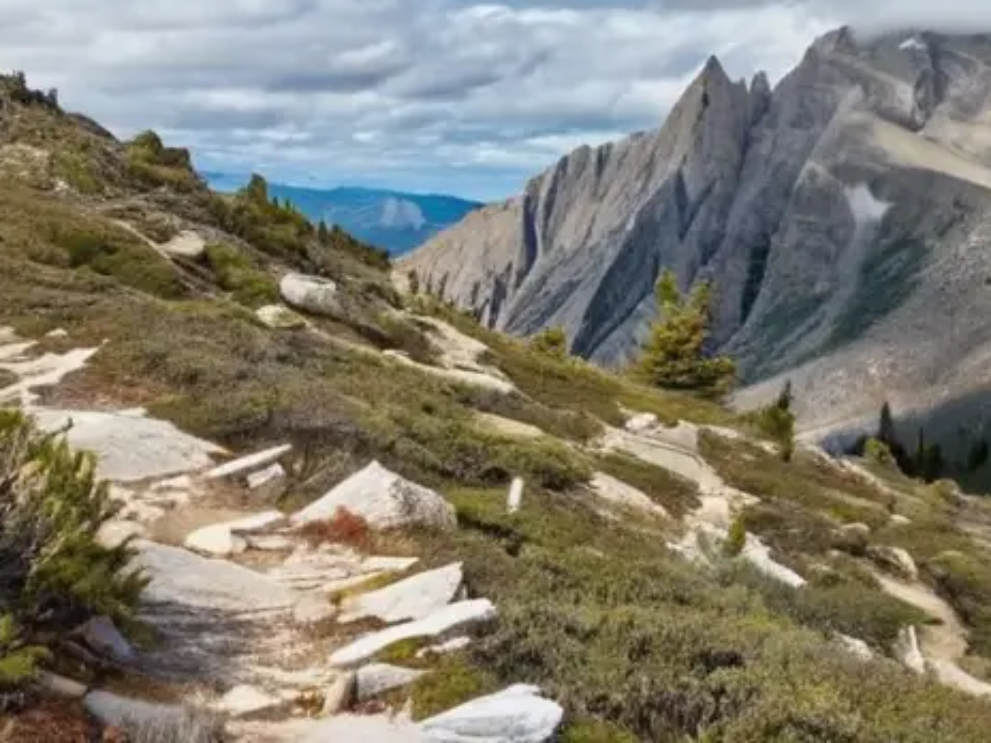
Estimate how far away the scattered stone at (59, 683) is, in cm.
815.6
